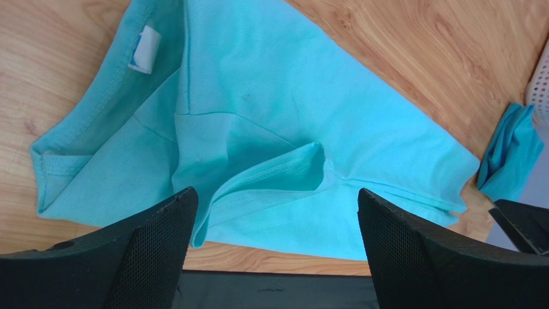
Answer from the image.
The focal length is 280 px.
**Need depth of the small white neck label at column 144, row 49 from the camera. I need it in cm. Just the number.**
18.4

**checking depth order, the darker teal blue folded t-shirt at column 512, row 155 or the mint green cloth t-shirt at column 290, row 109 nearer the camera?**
mint green cloth t-shirt

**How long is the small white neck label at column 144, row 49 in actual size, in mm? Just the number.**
30

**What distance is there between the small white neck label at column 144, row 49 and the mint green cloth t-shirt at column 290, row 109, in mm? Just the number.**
127

